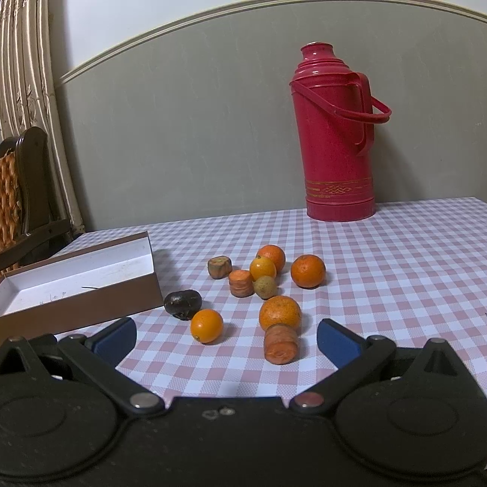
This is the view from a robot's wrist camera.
Shove the dark fruit located at (x=181, y=305) toward the small orange located at (x=308, y=269): does it go left or right in this picture? Answer: Right.
If someone meant to list the small orange located at (x=308, y=269) and the dark fruit located at (x=181, y=305) from right to left but mistakenly went left to right, which would they name first, the small orange located at (x=308, y=269) or the dark fruit located at (x=181, y=305)? Answer: The dark fruit.
